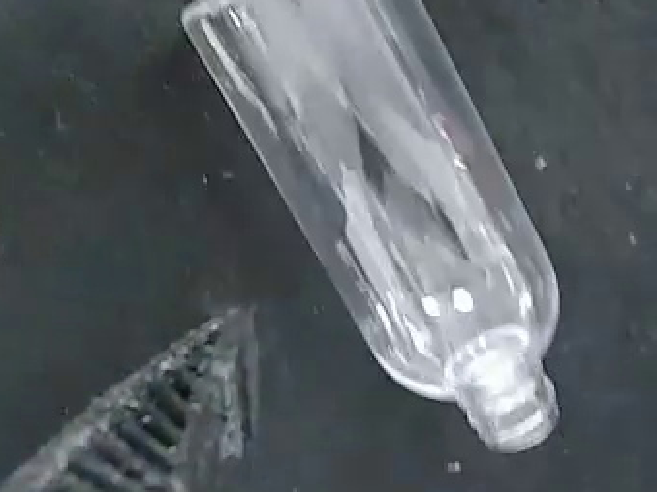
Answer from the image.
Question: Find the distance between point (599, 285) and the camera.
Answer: about 206mm

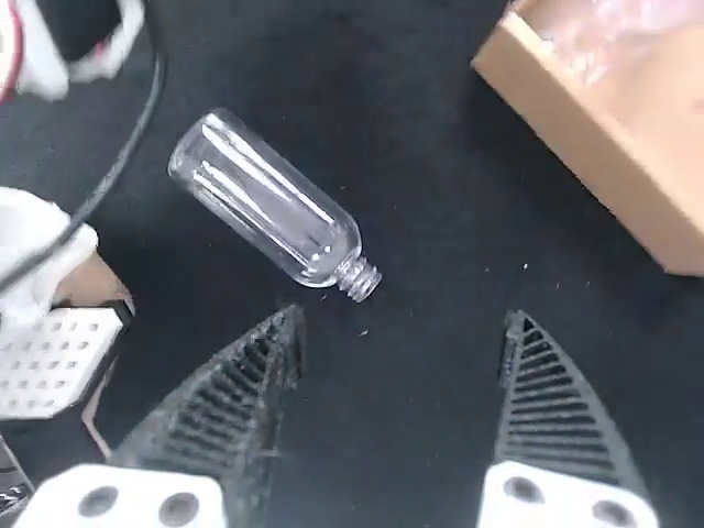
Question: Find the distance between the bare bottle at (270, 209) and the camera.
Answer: about 245mm

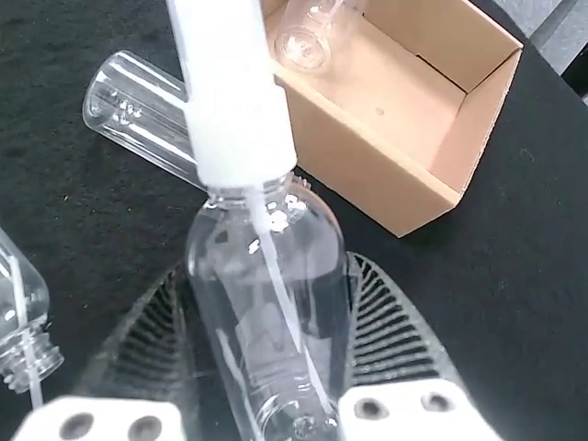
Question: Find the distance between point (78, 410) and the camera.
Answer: about 74mm

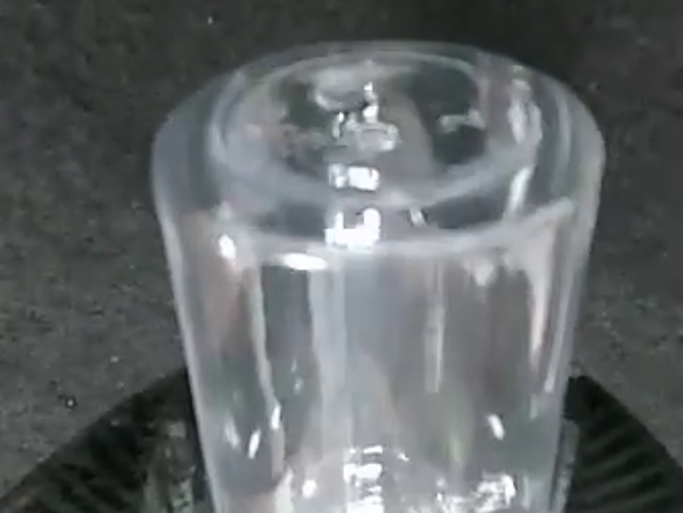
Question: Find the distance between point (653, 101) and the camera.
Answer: about 128mm

